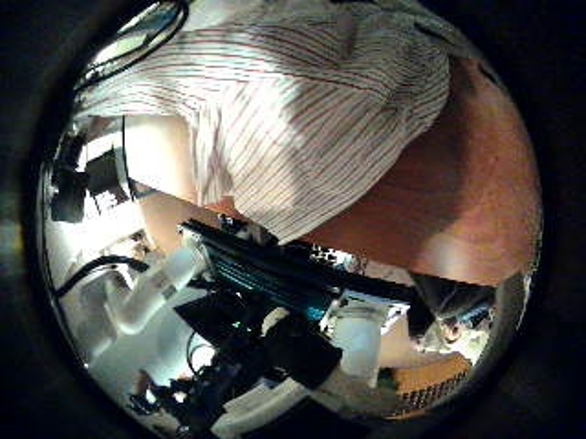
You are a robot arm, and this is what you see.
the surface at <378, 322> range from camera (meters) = 0.182
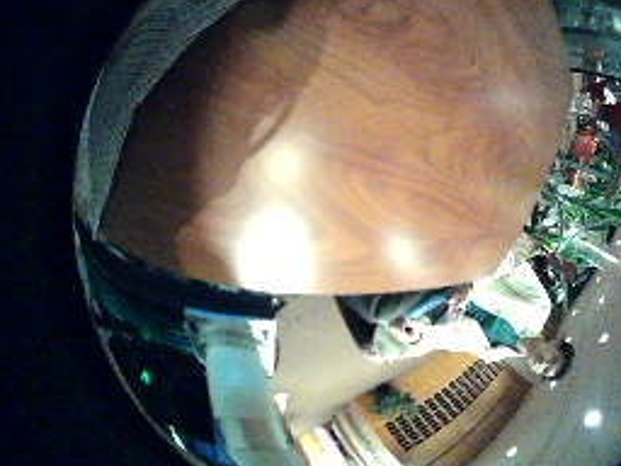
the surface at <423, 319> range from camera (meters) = 0.559
